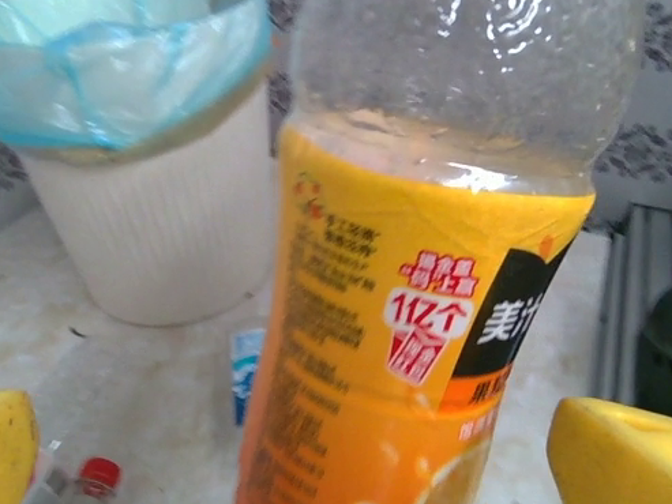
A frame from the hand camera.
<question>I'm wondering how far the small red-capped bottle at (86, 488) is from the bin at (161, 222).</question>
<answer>0.211 metres.</answer>
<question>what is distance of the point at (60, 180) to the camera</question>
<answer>0.416 metres.</answer>
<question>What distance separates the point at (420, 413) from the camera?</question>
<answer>0.100 metres.</answer>
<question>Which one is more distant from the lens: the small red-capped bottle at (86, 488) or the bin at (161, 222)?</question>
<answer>The bin.</answer>
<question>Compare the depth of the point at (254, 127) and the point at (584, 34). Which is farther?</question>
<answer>The point at (254, 127).</answer>
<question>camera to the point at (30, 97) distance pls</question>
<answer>0.349 metres.</answer>
